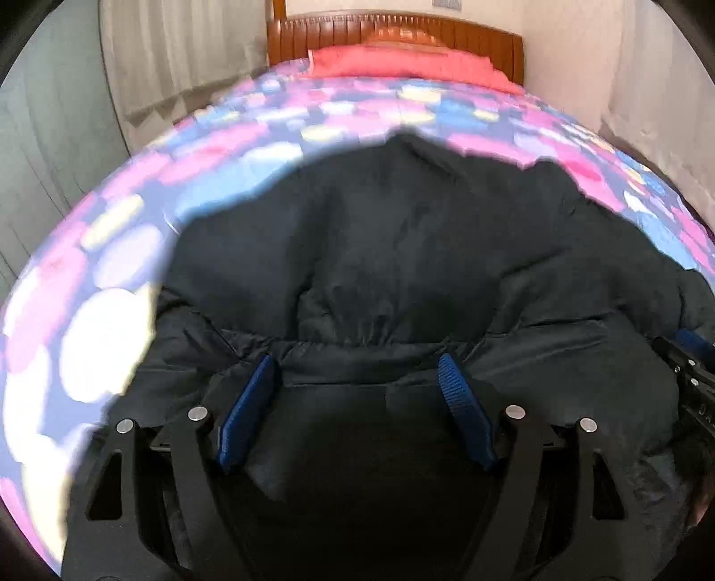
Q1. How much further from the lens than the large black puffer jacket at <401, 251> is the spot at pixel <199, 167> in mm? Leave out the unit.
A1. 146

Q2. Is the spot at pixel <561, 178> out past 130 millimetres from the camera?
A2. yes

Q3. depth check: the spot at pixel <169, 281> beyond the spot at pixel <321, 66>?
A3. no

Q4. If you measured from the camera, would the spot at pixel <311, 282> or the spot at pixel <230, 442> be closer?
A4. spot at pixel <230, 442>

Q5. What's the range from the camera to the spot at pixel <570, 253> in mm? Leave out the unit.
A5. 146

